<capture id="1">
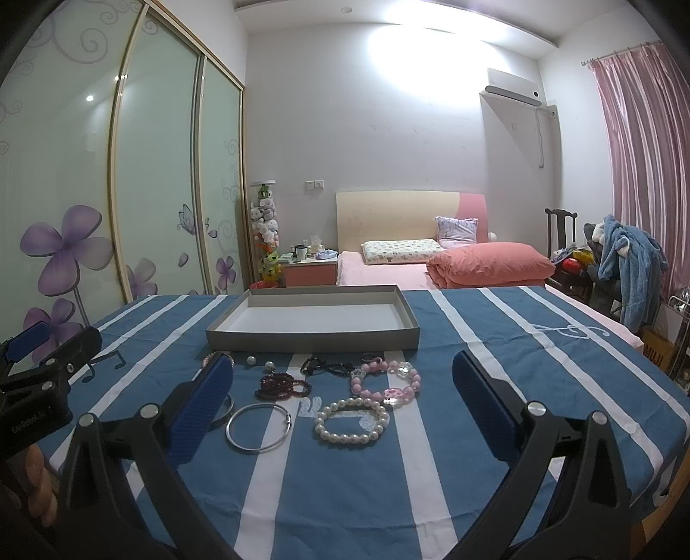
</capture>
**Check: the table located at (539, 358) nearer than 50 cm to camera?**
Yes.

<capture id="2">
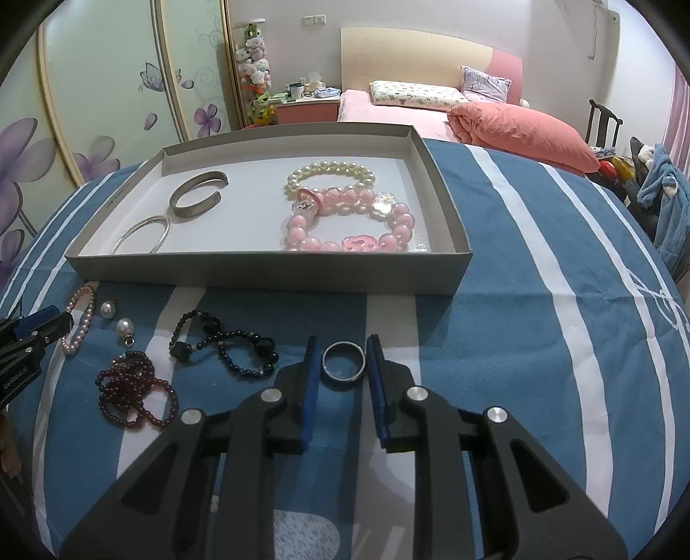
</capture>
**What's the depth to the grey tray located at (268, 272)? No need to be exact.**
13 cm.

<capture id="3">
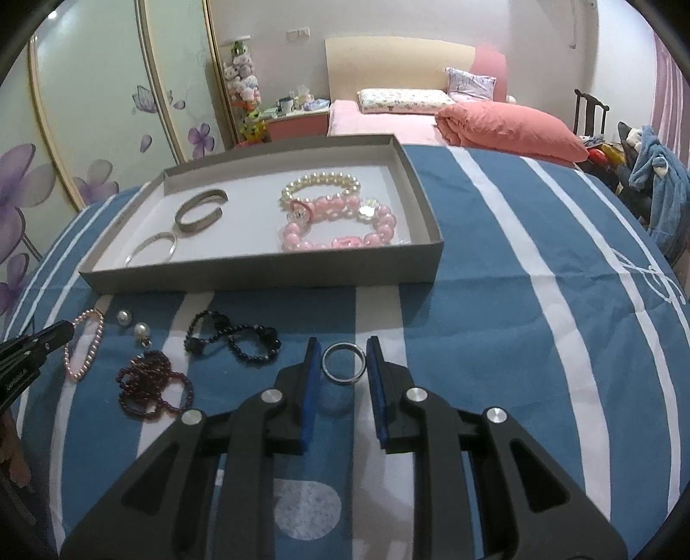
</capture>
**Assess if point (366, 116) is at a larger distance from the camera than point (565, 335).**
Yes.

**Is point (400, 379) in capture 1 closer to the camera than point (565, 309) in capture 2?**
No.

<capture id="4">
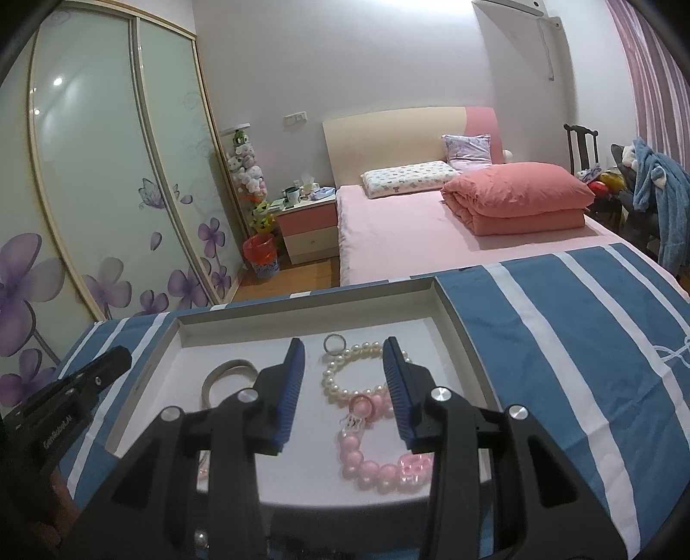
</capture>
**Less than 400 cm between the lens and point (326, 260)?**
Yes.

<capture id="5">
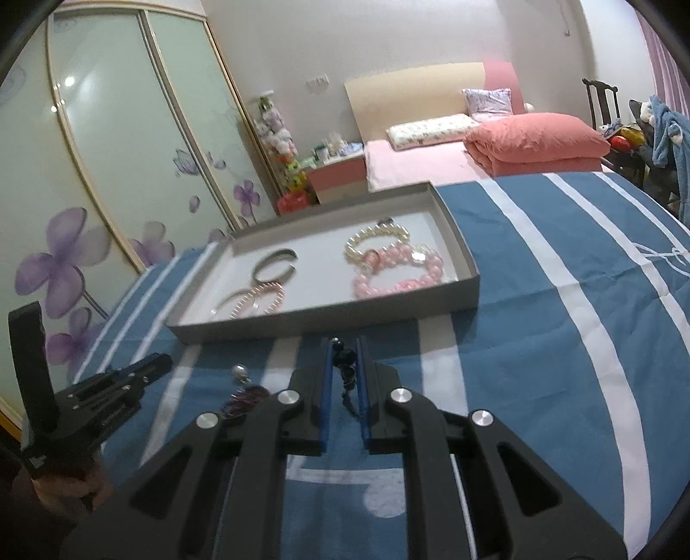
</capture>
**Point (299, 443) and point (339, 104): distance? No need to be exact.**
226 cm.

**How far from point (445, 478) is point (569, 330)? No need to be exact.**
18 cm.

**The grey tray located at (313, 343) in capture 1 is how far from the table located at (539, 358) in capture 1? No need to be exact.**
33 cm.

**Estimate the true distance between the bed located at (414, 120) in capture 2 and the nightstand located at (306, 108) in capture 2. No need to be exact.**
79 cm.

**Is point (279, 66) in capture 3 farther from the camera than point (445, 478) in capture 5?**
Yes.

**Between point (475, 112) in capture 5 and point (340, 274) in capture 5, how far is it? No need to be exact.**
206 cm.

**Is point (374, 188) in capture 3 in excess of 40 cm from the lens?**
No.

